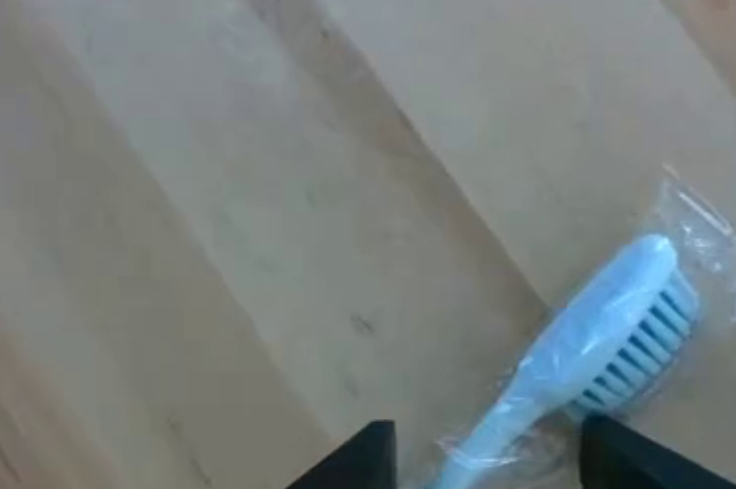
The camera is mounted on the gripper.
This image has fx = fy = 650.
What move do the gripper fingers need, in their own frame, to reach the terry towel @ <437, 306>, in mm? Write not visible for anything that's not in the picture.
not visible
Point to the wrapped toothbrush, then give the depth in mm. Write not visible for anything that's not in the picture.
<575, 372>, 94 millimetres
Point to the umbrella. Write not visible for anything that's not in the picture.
not visible
